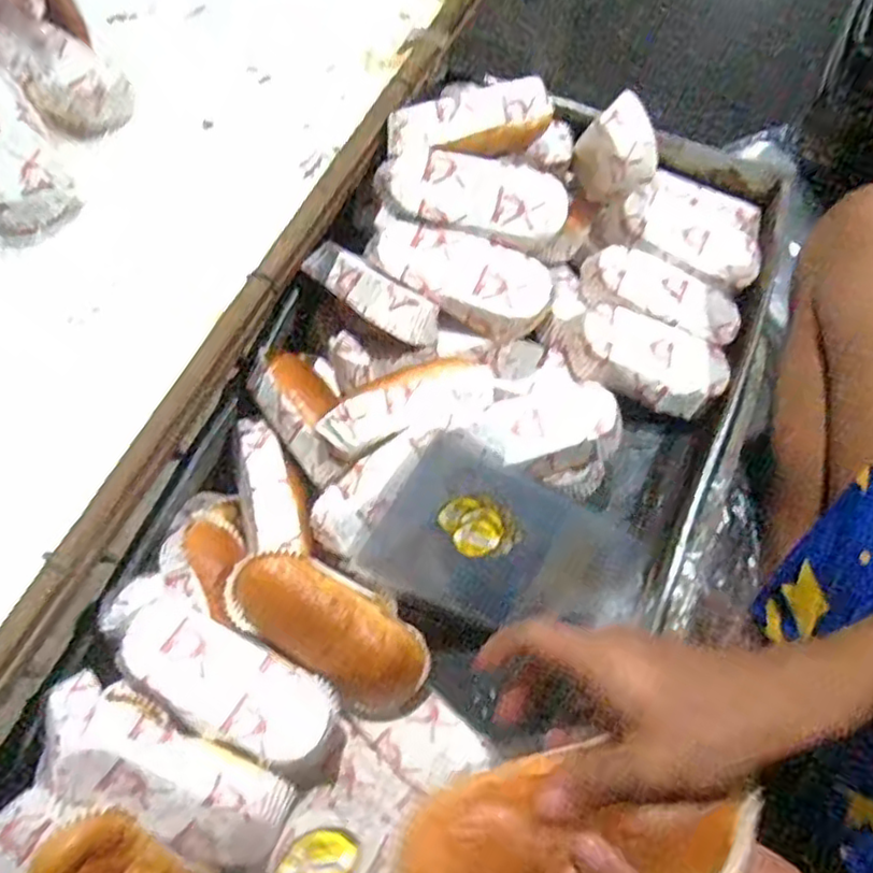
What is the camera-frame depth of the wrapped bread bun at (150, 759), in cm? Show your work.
Edge pixels: (45, 707), (278, 837)
Real span across the line of sight ≈ 16.7 cm
Span in the image = √((278 - 45)² + (837 - 707)²) = 267 px
Focal length ≈ 700 px
Distance from the camera = focal length × real span / span in the image = 700 × 16.7 / 267 = 43.8 cm
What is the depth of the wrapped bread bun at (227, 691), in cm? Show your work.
Edge pixels: (125, 629), (327, 743)
Real span across the line of sight ≈ 15.1 cm
Span in the image = √((327 - 125)² + (743 - 629)²) = 232 px
Distance from the camera = focal length × real span / span in the image = 700 × 15.1 / 232 = 45.6 cm
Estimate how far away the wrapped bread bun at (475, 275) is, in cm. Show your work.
Edge pixels: (375, 243), (553, 288)
Real span across the line of sight ≈ 14.7 cm
Span in the image = √((553 - 375)² + (288 - 243)²) = 184 px
Distance from the camera = focal length × real span / span in the image = 700 × 14.7 / 184 = 55.9 cm
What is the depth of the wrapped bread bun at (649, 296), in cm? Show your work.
Edge pixels: (581, 264), (740, 319)
Real span across the line of sight ≈ 14.6 cm
Span in the image = √((740 - 581)² + (319 - 264)²) = 168 px
Distance from the camera = focal length × real span / span in the image = 700 × 14.6 / 168 = 60.8 cm
